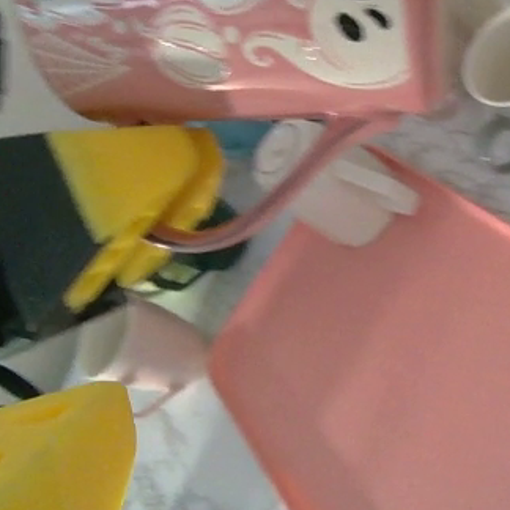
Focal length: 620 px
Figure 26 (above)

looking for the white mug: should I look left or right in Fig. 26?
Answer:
right
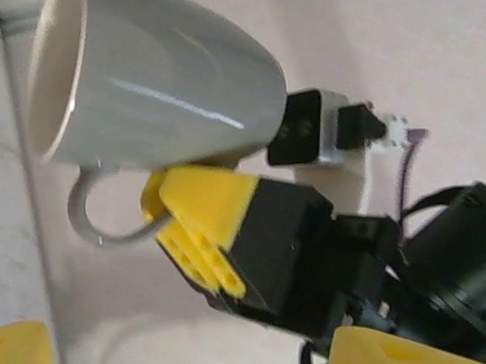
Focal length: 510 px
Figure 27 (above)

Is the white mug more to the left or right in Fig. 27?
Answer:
left
